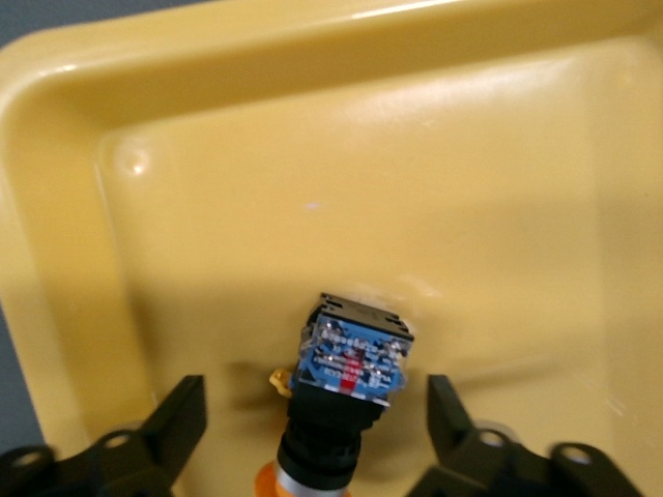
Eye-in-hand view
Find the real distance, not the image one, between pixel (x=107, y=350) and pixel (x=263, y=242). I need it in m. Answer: 0.068 m.
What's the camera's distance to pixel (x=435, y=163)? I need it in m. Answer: 0.152 m.
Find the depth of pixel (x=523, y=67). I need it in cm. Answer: 14.8 cm.
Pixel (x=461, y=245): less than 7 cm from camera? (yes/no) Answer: No.
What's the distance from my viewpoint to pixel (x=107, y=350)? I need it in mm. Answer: 143 mm.
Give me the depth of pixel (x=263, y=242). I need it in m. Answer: 0.154 m.
